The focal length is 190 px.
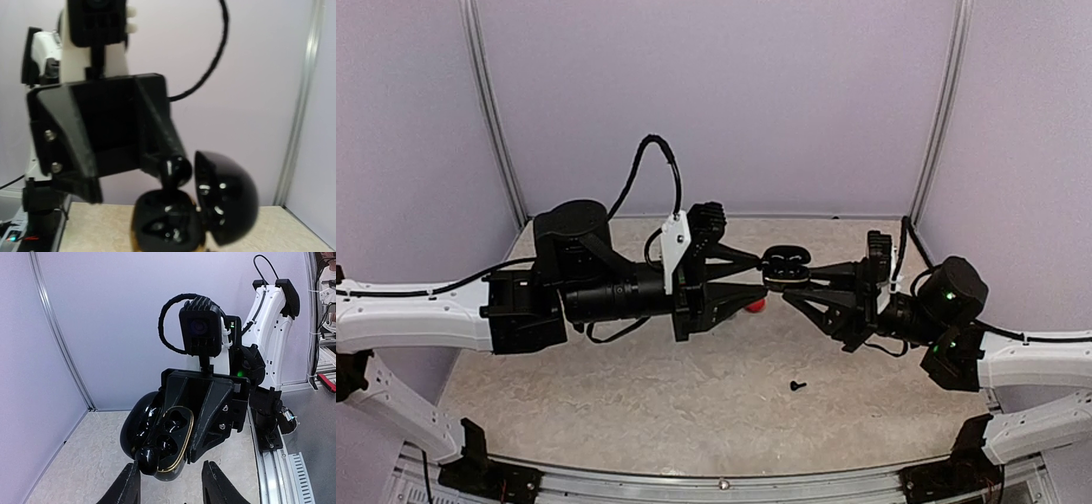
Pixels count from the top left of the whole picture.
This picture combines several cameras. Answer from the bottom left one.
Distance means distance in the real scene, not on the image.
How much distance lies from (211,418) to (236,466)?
372 millimetres

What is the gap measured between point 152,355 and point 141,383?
0.141m

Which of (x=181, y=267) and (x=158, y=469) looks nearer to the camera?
(x=158, y=469)

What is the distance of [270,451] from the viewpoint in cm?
42.3

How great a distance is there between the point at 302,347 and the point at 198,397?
2.039 ft

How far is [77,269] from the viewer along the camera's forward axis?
573mm

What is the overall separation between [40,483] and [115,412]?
0.436 metres

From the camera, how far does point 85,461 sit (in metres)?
0.550

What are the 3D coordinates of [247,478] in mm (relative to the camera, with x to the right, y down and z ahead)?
(193, 244, 381)

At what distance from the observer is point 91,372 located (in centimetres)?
80.9

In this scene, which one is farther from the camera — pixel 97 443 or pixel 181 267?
pixel 97 443

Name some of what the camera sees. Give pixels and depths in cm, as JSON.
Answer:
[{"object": "black earbud", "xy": [147, 458], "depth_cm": 9.3}]

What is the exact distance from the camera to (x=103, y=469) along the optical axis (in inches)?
20.21

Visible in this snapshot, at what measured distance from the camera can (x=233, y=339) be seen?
247mm

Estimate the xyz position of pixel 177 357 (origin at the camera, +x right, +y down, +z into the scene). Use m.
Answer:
(0.034, -0.078, 0.687)

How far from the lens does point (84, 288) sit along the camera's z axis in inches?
24.04

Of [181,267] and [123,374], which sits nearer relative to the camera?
[181,267]

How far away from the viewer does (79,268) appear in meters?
0.570
